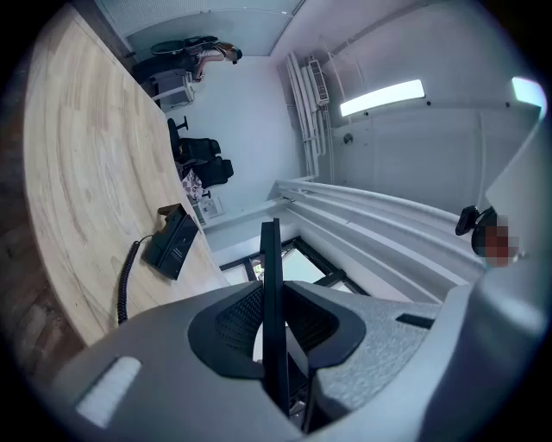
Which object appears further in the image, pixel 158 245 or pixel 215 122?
pixel 215 122

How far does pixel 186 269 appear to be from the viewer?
16.23 inches

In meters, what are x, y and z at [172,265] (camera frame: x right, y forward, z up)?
(-0.273, 0.285, -0.124)

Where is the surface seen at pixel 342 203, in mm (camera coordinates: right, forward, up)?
(770, 1390, 181)

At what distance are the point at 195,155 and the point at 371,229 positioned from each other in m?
2.525

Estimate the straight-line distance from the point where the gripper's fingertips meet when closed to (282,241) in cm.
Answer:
187.9

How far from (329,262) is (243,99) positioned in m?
3.201

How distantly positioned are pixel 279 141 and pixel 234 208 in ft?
5.775

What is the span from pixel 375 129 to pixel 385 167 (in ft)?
2.131

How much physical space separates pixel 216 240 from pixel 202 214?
0.509 m

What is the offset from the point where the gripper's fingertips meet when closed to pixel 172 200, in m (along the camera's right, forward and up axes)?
(-0.447, 0.363, 0.132)

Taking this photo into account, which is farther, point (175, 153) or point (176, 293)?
point (175, 153)

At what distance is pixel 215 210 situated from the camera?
2.475m

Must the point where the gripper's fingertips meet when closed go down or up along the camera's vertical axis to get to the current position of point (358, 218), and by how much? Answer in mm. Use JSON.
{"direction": "up", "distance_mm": 56}

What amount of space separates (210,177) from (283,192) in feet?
4.686

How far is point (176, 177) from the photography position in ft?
1.849

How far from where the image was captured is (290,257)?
1.953 metres

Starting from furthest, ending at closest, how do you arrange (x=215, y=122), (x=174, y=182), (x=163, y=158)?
(x=215, y=122) → (x=174, y=182) → (x=163, y=158)

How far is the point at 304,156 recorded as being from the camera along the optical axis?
2.909 metres

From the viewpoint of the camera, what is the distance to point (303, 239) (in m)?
1.977

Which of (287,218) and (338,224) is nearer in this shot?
(338,224)

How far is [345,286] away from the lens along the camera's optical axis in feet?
3.819

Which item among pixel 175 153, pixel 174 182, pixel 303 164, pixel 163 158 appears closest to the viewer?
pixel 163 158

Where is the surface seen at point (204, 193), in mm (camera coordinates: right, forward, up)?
(-1251, 2130, 450)

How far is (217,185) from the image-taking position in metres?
2.398

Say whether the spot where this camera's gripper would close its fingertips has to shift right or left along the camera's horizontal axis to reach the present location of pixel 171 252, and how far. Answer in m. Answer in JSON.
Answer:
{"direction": "left", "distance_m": 0.284}

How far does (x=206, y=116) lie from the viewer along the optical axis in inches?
74.36
